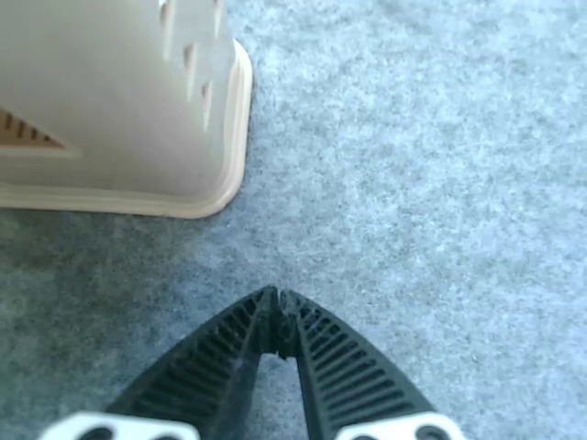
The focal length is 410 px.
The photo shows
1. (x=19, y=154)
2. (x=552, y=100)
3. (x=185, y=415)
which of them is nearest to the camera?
(x=185, y=415)

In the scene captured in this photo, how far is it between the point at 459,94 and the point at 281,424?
0.135 meters

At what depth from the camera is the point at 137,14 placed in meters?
0.065

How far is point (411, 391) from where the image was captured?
0.264ft

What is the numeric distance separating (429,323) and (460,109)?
0.265ft

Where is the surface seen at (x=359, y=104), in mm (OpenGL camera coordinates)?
(21, 44, -158)

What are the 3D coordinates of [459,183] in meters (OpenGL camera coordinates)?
(0.056, 0.013, -0.152)

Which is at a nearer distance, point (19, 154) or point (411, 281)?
point (19, 154)

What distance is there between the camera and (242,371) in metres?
0.088

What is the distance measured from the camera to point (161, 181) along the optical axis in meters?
0.122

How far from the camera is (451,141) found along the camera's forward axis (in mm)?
155

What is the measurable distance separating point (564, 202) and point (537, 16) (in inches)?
3.04

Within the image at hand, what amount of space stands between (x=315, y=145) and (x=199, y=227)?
0.053 metres

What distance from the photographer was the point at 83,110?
2.88 inches

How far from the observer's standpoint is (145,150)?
9.5cm

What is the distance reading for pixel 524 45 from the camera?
0.163 metres

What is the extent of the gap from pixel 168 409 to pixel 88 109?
0.181 feet

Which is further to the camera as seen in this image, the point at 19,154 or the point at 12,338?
the point at 12,338

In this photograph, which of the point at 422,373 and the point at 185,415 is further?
the point at 422,373

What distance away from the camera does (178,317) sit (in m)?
0.142

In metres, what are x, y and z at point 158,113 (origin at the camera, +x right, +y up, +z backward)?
(-0.030, 0.022, -0.085)

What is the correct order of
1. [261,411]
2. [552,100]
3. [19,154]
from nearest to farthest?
[19,154]
[261,411]
[552,100]
